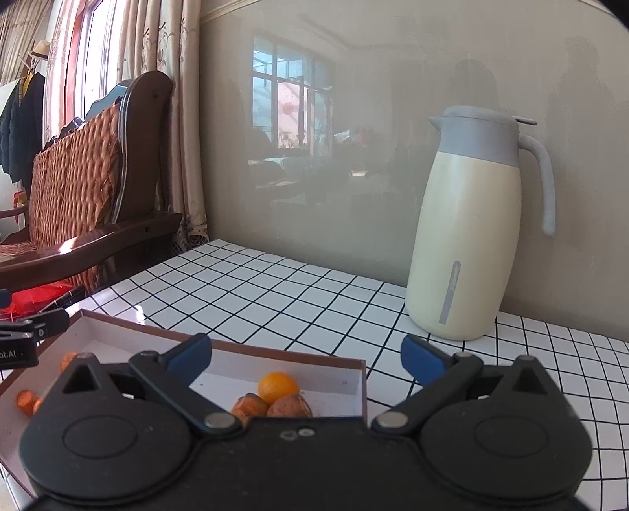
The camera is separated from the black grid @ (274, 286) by 44.9 cm.
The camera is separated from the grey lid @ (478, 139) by 24.4 cm.
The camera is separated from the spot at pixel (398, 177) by 42.8 cm.
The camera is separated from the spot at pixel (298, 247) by 57.0 cm.
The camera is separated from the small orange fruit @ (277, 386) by 22.7 cm.
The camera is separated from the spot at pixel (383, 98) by 39.2 cm.
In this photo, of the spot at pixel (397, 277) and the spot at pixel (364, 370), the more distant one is the spot at pixel (397, 277).
